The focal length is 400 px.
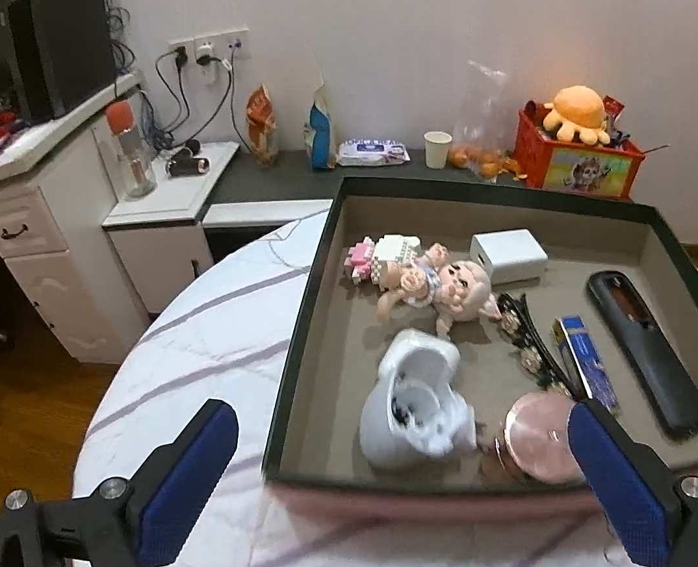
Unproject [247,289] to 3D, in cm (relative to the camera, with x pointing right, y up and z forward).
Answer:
(-7.9, -0.4, 30.6)

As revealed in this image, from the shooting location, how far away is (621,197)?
3.041 ft

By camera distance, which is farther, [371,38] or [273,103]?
[273,103]

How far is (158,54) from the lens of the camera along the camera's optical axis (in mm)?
956

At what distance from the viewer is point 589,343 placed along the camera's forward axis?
0.227 meters

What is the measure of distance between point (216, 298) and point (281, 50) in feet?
3.033

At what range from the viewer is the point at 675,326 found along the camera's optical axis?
236mm

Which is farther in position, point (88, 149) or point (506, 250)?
point (88, 149)

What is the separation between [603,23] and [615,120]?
0.313 metres

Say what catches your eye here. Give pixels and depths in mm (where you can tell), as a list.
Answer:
- black remote [646, 354]: 218 mm
- dark-rimmed tray [305, 315]: 222 mm
- pink round tin [539, 438]: 153 mm
- blue lighter [588, 370]: 213 mm
- pig doll [442, 289]: 236 mm
- white desk [39, 197]

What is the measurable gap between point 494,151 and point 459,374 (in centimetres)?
97.7

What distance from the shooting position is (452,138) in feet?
3.391

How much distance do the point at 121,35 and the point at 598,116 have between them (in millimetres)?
1385

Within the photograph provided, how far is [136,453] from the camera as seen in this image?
0.209 m

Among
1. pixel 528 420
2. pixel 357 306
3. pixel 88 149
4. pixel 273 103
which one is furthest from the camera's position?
pixel 273 103

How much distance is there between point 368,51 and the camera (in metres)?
0.943

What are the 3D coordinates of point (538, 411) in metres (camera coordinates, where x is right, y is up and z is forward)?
(0.086, -0.059, 0.163)

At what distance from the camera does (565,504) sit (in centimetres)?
14.8
